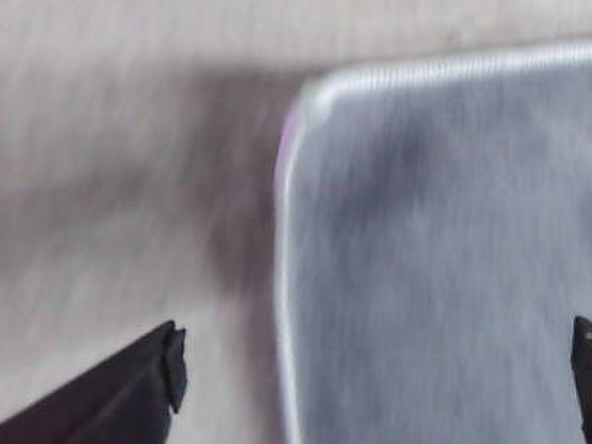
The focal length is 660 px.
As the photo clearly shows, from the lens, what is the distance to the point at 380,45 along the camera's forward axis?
0.772 ft

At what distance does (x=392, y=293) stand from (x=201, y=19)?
10.9 cm

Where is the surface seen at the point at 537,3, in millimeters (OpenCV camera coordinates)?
(104, -94, 272)

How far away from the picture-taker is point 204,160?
20.4 cm

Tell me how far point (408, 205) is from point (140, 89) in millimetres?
97

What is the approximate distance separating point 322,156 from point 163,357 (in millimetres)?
117

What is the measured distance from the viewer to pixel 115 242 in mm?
192

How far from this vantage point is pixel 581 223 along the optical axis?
0.875 ft

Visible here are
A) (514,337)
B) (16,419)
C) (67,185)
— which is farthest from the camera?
(514,337)

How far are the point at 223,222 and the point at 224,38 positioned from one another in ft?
0.192

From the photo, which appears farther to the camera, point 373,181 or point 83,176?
point 373,181

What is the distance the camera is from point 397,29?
0.785 ft

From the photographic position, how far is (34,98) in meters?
0.187

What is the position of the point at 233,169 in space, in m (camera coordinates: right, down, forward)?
(-0.019, -0.016, 0.207)

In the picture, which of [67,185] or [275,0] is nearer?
[67,185]

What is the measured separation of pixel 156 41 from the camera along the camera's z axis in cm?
20.2

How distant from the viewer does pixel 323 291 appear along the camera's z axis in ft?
0.706

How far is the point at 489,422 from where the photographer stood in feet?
0.770

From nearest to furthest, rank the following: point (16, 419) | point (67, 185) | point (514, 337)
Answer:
point (16, 419), point (67, 185), point (514, 337)

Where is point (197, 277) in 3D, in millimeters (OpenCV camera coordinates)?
(-28, 16, 199)

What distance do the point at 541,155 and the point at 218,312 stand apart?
5.82 inches

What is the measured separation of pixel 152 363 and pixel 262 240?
0.098 metres

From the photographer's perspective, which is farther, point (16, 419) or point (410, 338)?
point (410, 338)
